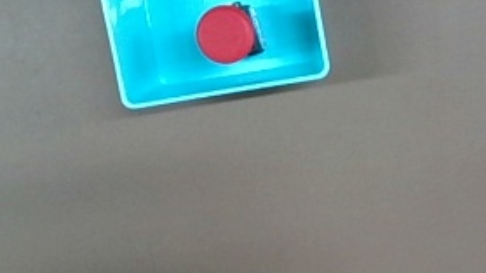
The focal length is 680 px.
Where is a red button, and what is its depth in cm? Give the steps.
Pixel: (227, 32)
Opposite edges: (195, 34), (255, 34)
Size in the image = 255 − 195 = 60 px
Physical size ≈ 3.9 cm
Depth = focal length × physical size / size in the image = 680 × 3.9 / 60 = 44.2 cm
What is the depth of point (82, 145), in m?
0.538
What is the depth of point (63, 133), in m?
0.537
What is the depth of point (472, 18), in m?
0.519
